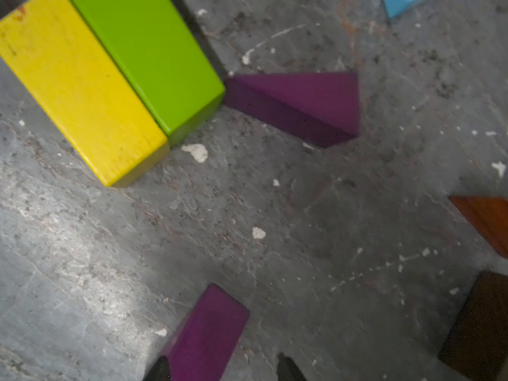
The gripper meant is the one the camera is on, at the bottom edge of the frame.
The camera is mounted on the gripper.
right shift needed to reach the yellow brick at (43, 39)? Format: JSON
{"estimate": false}

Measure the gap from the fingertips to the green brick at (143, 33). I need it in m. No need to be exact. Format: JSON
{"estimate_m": 0.12}

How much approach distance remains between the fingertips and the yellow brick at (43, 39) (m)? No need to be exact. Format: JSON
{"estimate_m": 0.04}

